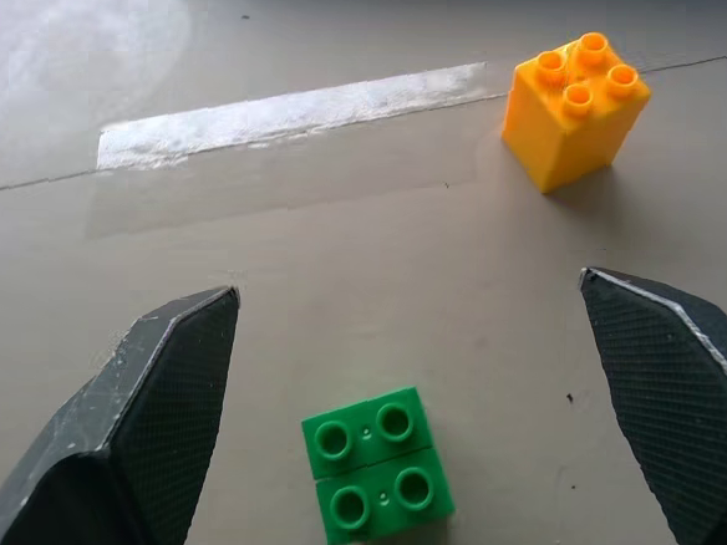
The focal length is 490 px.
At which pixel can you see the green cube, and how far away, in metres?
[376, 457], 0.124 metres

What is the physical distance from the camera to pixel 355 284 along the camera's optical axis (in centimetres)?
17.2

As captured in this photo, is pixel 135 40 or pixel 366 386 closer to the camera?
pixel 366 386

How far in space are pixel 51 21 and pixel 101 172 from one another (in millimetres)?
113

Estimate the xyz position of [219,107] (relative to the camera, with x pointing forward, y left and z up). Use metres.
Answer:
(0.215, 0.063, 0.072)

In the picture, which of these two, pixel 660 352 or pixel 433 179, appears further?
pixel 433 179

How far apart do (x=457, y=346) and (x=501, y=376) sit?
1.6cm

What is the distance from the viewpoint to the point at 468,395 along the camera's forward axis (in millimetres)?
149

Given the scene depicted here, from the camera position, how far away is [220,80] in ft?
0.730

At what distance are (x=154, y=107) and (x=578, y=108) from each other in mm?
176

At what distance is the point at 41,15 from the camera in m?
0.258

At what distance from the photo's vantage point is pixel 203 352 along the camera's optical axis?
3.19 inches

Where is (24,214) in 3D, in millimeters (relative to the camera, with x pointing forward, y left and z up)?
(201, 139, 24)

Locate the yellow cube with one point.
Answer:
[575, 108]

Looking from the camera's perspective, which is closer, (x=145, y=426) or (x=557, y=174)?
(x=145, y=426)

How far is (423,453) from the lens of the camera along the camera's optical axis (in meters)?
0.123

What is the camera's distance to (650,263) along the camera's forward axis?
16.2 centimetres

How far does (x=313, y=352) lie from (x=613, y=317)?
0.096 metres

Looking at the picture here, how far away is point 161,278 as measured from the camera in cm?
18.1
